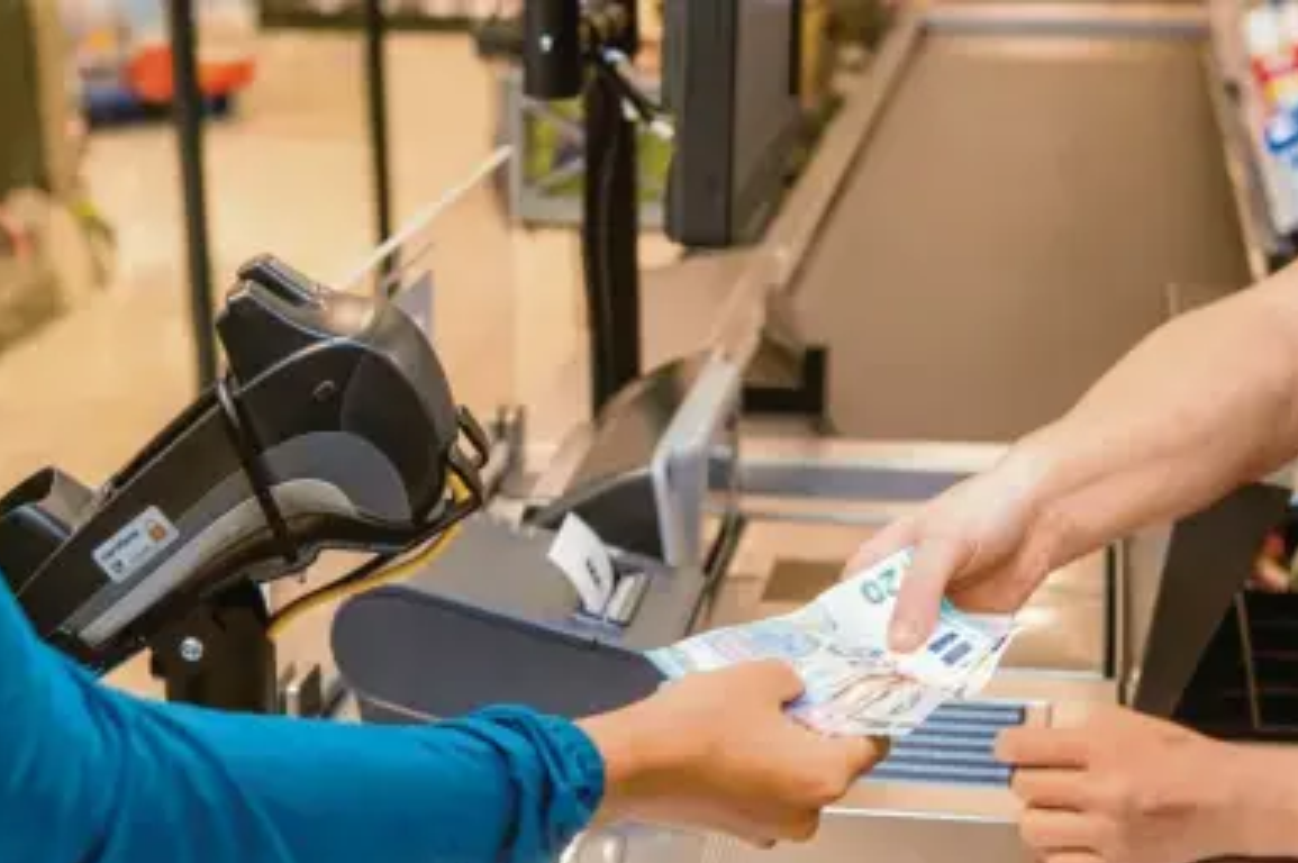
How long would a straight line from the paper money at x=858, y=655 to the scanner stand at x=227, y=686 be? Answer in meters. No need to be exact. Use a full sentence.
The Euclidean distance from the paper money at x=858, y=655 to the scanner stand at x=227, y=686 measures 0.3 meters.

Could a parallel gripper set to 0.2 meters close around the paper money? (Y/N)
Y.

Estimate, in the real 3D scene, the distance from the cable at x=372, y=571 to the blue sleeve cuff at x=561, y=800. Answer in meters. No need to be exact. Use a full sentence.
The Euclidean distance from the cable at x=372, y=571 to the blue sleeve cuff at x=561, y=800 measures 0.2 meters.

